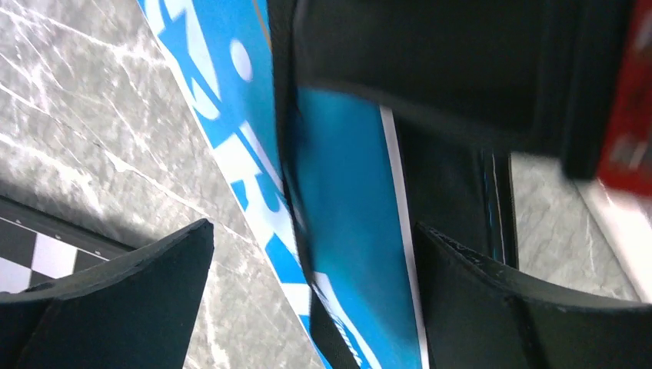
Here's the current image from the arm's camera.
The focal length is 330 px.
How far into the scene is point (419, 267), counting from the camera? A rough figure will do.
Answer:
13 cm
How far into the scene is point (56, 117), counting from the camera? A rough figure will do.
Answer:
27 cm
How far into the scene is point (422, 100), counting from the camera? A rough figure will do.
Answer:
6 cm
How far into the scene is point (88, 81), counting from the camera? A rough figure will do.
Answer:
26 cm
How far into the scene is point (315, 88), counting from the camera? A rough figure will do.
Answer:
9 cm
How far into the scene is point (148, 30), counting from the camera? A rough figure will do.
Answer:
25 cm
Using depth, how far is point (88, 81) from point (56, 117)? A rough figure will do.
Answer:
4 cm
